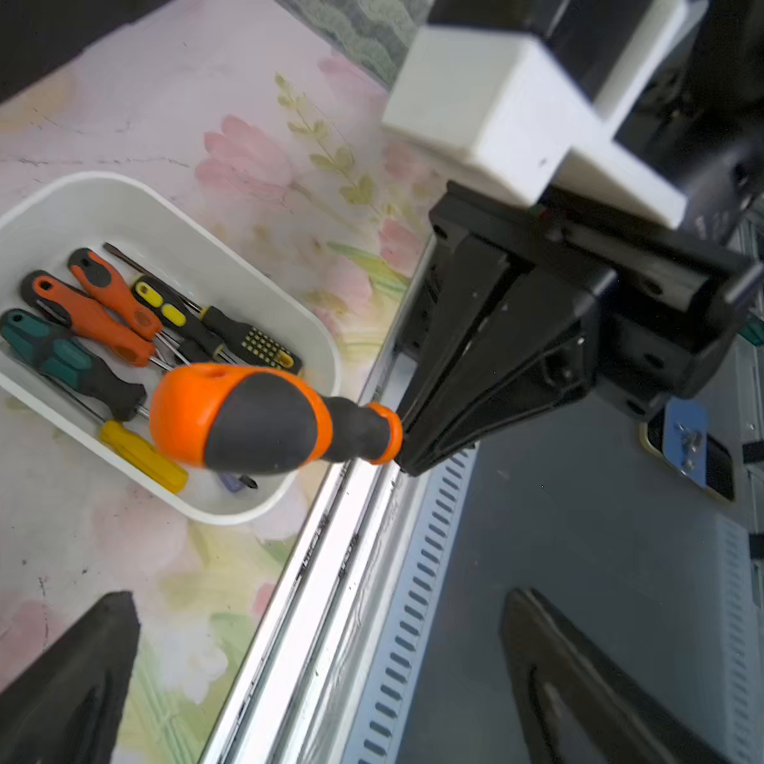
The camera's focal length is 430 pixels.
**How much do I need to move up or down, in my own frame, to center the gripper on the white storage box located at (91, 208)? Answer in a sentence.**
The gripper's vertical error to the white storage box located at (91, 208), expressed in its own frame, is 4.4 cm up.

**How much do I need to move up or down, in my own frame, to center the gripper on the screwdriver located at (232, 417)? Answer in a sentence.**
The gripper's vertical error to the screwdriver located at (232, 417), expressed in its own frame, is 3.8 cm up.

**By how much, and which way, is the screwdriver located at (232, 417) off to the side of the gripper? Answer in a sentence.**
The left/right displacement of the screwdriver located at (232, 417) relative to the tool tip is 1.9 cm left.

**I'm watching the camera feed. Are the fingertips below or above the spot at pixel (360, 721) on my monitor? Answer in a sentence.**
The fingertips appear above the spot at pixel (360, 721) in the photo.

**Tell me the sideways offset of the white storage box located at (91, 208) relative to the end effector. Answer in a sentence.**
Measured left/right from the fingertips, the white storage box located at (91, 208) sits 17.6 cm left.

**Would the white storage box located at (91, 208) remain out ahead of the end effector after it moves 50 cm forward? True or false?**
false

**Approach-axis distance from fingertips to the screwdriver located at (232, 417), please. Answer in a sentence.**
The axial distance from the jaws to the screwdriver located at (232, 417) is 1.6 cm.

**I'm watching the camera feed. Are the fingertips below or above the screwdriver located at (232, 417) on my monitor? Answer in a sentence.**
The fingertips appear below the screwdriver located at (232, 417) in the photo.

